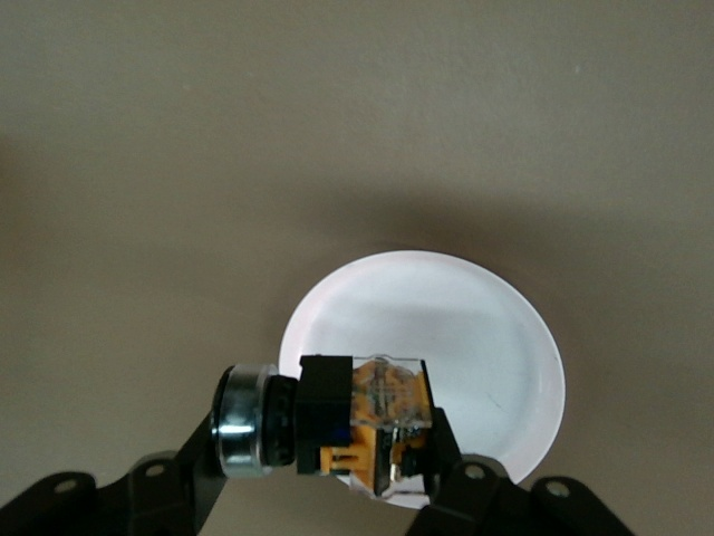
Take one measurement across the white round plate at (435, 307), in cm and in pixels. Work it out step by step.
Physical size ≈ 17.2 cm
Opposite edges: (312, 288), (564, 405)
Apparent size = √((564 - 312)² + (405 - 288)²) = 278 px
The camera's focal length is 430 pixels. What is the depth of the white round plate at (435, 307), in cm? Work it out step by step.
Depth = focal length × physical size / apparent size = 430 × 17.2 / 278 = 26.6 cm
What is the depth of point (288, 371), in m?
0.303
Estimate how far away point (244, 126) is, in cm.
28.6
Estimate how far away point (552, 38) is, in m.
0.235
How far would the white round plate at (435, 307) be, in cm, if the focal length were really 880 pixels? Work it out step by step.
Depth = focal length × physical size / apparent size = 880 × 17.2 / 278 = 54.4 cm
